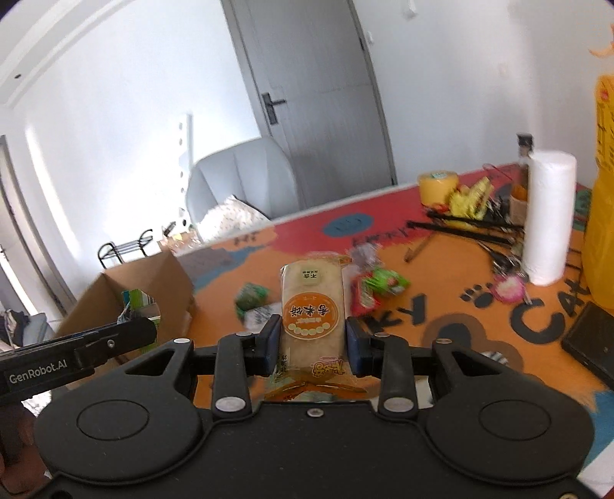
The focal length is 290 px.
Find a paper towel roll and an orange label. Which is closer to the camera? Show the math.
Paper towel roll: pixel (549, 219), depth ≈ 22.3 cm
Orange label: pixel (312, 303), depth ≈ 13.2 cm
Depths: 13.2 < 22.3
Closer: orange label
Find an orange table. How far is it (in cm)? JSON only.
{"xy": [422, 307], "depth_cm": 30.3}
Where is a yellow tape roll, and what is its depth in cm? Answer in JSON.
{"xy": [438, 188], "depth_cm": 48.1}
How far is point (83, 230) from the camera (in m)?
2.052
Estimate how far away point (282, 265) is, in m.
0.470
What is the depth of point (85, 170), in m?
1.804
